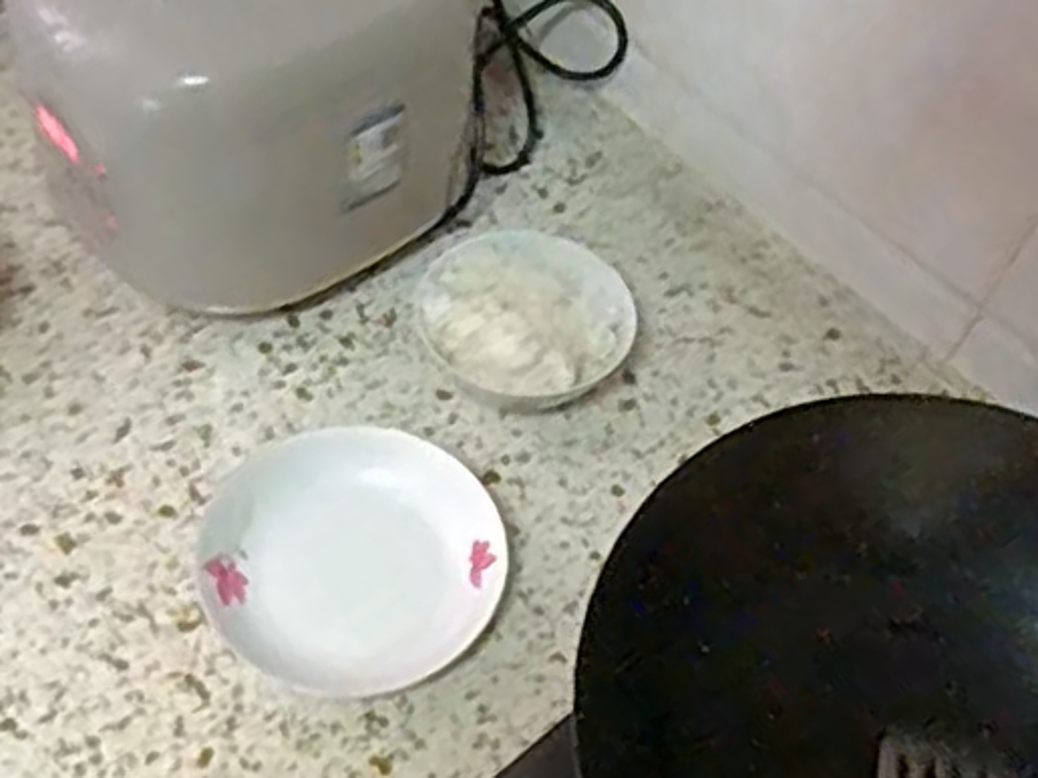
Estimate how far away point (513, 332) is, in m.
0.752
